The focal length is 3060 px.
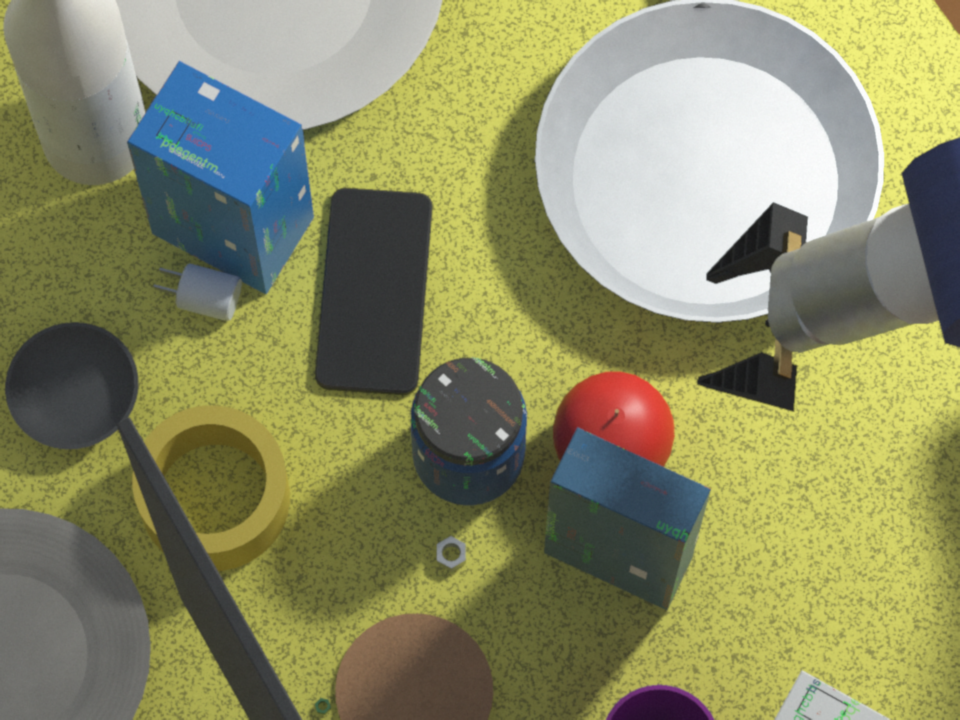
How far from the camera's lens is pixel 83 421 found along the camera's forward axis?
2.09m

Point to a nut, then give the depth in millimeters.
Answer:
[455,544], 2058 millimeters

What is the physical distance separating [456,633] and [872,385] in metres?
0.34

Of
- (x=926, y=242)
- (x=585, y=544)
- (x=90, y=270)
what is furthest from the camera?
(x=90, y=270)

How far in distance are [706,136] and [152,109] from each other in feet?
1.35

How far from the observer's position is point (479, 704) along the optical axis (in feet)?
6.65

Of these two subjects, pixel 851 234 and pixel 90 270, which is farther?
pixel 90 270

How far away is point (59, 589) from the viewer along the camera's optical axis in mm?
2050

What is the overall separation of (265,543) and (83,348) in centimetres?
19.1

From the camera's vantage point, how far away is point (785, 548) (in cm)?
206.6

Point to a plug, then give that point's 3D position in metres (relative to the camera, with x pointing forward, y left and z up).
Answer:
[205, 291], at (2.093, 0.188, 0.047)

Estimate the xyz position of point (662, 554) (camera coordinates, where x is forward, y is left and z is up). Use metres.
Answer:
(1.932, -0.115, -0.123)

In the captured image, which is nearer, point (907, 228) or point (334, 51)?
point (907, 228)

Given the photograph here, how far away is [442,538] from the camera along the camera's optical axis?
206.8 centimetres

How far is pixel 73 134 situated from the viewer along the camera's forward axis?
2.06m

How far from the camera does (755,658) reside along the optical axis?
2.04 metres

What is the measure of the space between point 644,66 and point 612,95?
0.103 ft

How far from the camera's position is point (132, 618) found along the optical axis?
2.04m

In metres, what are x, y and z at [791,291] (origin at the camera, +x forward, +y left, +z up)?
(1.780, -0.181, 0.040)
